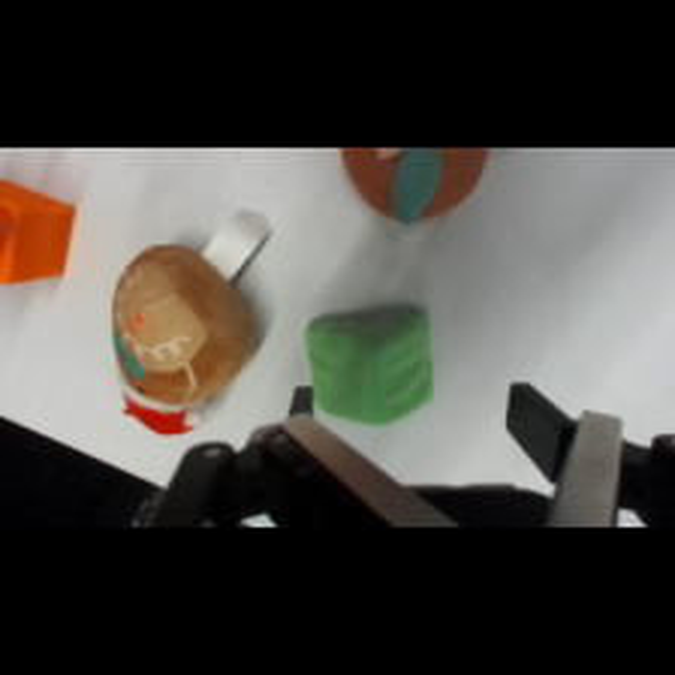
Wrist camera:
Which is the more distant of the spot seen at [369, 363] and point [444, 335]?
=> point [444, 335]
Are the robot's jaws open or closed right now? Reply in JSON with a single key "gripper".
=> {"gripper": "open"}
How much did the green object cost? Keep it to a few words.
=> Can't tell from the photo.
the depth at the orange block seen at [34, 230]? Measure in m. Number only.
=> 0.245
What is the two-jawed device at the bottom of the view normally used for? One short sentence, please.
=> It is used to grasp and pick up objects.
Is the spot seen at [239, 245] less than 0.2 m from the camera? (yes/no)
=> No.
